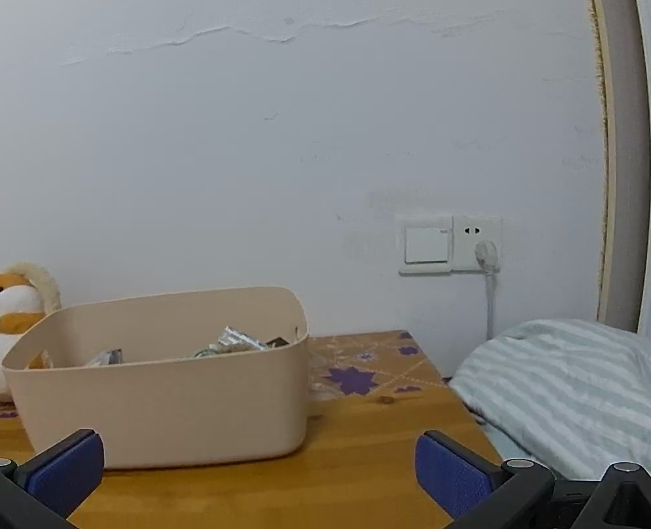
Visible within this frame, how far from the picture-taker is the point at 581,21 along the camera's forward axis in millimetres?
687

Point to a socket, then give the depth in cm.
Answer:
[466, 244], 73.9 cm

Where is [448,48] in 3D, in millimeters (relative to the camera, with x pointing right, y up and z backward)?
(191, 327, -674)

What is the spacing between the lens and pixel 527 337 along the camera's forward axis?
640 millimetres

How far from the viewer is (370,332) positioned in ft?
2.459

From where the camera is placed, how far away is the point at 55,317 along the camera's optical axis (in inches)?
20.31

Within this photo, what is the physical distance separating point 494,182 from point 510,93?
0.485 feet

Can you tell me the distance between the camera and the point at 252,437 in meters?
0.411

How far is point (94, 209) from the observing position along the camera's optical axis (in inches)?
25.73

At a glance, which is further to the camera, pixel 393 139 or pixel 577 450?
pixel 393 139

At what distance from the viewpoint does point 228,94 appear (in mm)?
649

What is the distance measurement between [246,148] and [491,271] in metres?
0.412

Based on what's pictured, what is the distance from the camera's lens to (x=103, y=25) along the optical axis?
599mm

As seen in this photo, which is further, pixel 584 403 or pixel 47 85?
pixel 47 85

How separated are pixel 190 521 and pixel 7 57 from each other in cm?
69.2

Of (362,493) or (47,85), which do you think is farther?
(47,85)

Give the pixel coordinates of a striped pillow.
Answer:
(590, 393)

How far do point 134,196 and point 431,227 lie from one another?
43.8 cm

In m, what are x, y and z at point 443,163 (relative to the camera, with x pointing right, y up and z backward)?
(0.179, 0.153, -0.710)
